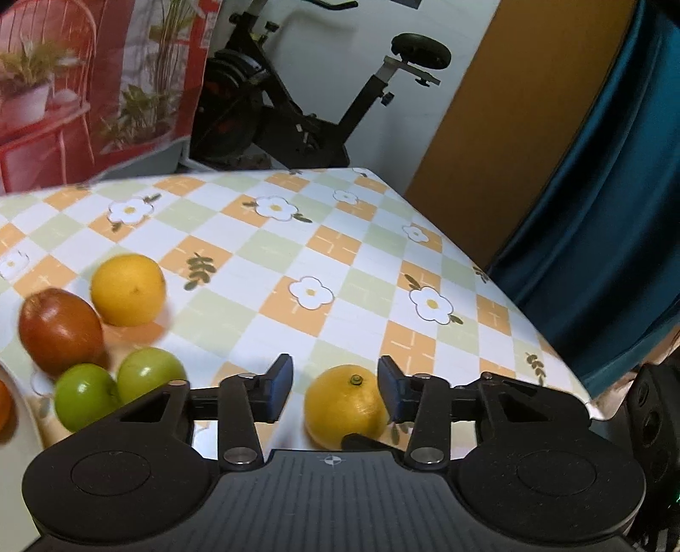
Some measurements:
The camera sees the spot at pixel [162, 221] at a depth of 30.7 centimeters.
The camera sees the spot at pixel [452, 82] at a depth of 102.1 centimeters.
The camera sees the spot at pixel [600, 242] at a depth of 45.0 centimeters.
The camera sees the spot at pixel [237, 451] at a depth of 6.2 centimeters.
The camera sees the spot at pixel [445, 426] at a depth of 7.1 centimeters.
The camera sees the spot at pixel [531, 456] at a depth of 5.2 centimeters.
